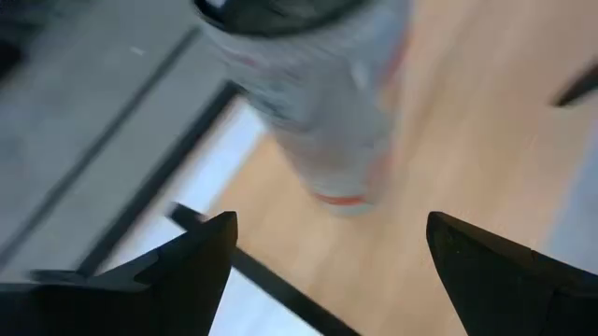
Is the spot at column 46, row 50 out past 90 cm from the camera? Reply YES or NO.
YES
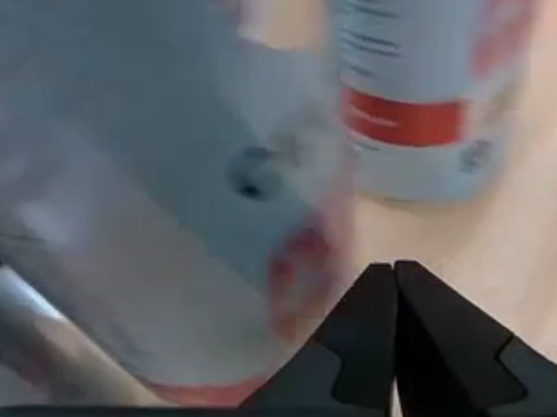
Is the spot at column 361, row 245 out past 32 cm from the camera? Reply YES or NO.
NO
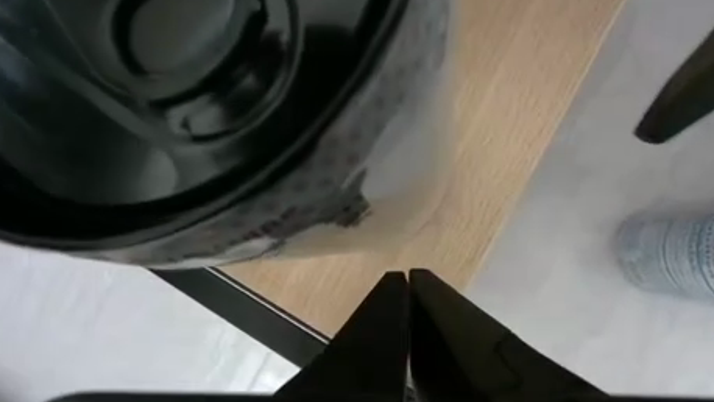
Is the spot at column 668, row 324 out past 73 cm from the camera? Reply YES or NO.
NO
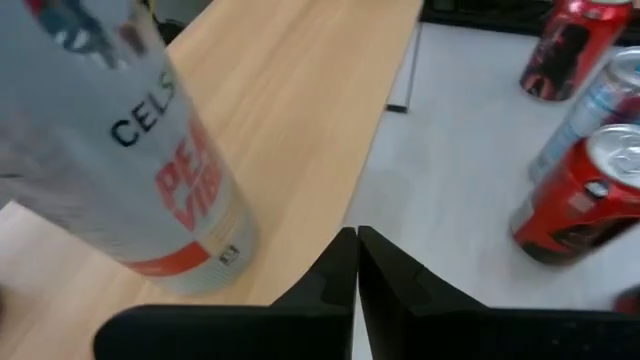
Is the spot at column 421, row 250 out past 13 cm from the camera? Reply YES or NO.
YES
